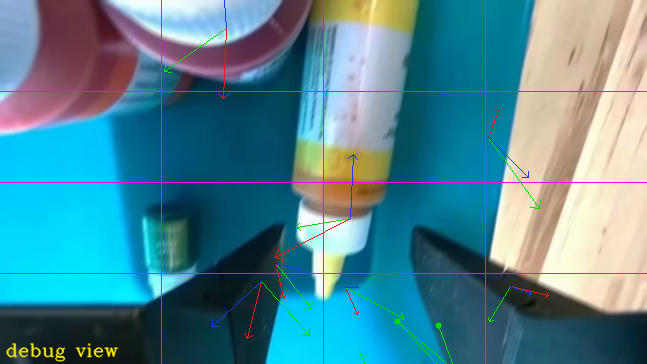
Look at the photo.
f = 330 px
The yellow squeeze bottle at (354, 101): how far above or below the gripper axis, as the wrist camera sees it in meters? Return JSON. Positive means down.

{"down_m": -0.046}

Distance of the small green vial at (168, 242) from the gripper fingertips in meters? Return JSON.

{"answer_m": 0.066}

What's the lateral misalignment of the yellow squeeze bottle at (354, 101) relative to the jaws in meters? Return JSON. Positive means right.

{"right_m": -0.002}

